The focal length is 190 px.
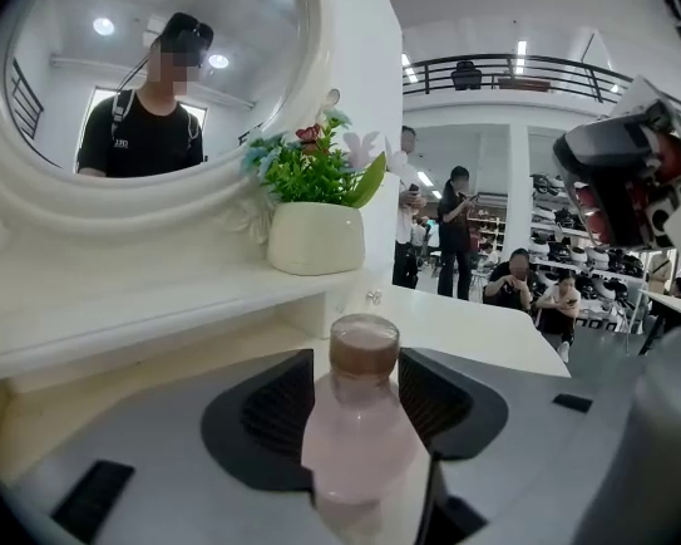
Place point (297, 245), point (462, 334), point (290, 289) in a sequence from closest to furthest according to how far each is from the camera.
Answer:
point (290, 289) → point (297, 245) → point (462, 334)

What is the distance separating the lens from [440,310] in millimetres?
348

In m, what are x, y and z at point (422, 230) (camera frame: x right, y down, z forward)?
(2.185, -1.122, 4.705)

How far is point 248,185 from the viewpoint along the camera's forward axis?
0.206 m

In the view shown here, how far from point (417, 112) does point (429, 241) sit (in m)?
3.382

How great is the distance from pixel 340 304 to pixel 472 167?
427.4 cm

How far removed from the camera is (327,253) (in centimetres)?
20.7

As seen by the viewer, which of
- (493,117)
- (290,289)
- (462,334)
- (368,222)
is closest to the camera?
(290,289)

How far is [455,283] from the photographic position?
189.4cm

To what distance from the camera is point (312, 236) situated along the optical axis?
7.80 inches

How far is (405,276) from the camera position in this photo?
2.574 meters

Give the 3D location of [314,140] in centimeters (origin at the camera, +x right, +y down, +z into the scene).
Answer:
(-3.3, -14.7, 18.4)

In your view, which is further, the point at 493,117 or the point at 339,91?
the point at 493,117

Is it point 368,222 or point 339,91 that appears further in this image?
point 368,222

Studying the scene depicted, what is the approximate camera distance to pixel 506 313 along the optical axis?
307 millimetres

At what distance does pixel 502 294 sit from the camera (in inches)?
51.14

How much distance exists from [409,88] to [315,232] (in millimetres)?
3420

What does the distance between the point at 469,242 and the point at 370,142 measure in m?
2.039

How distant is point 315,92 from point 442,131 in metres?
2.736

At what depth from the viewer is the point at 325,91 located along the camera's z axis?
0.265 m

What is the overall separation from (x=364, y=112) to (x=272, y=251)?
0.458 metres

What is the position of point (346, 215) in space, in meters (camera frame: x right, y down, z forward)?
(0.007, -0.066, 0.213)

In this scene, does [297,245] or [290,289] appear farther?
[297,245]
